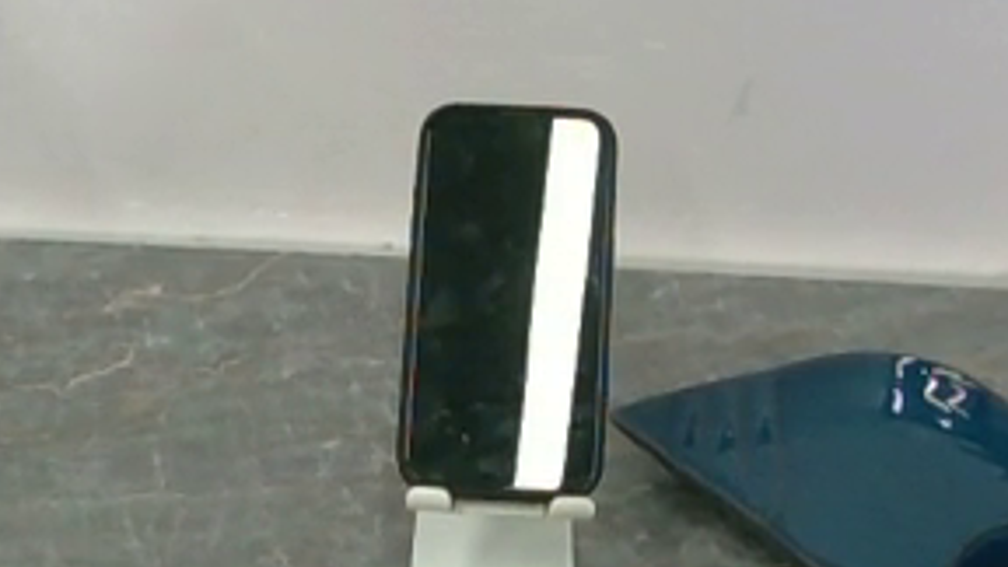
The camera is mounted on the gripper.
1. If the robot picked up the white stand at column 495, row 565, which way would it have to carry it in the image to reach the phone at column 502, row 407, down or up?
up
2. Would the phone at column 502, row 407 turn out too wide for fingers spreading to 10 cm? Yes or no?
no
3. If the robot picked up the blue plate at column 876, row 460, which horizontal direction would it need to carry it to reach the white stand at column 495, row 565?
left
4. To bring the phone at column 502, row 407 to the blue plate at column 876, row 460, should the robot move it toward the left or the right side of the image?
right
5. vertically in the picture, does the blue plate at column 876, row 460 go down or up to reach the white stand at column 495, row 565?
down
